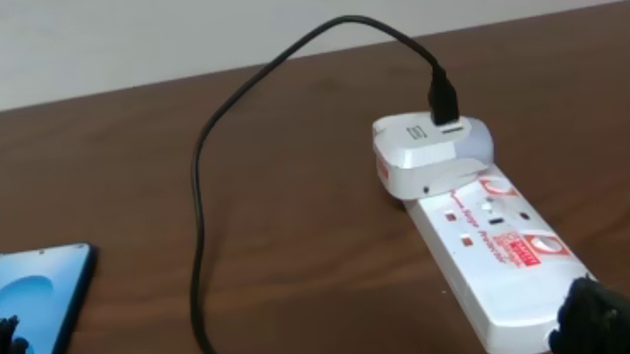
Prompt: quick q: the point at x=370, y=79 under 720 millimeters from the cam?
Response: Yes

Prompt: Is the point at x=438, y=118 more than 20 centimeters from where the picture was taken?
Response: Yes

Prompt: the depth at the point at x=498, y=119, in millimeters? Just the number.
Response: 465

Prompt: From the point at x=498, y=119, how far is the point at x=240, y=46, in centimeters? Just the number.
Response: 27.8

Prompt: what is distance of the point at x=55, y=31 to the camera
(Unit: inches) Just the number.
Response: 21.5

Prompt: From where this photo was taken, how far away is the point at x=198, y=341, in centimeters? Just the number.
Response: 30.1

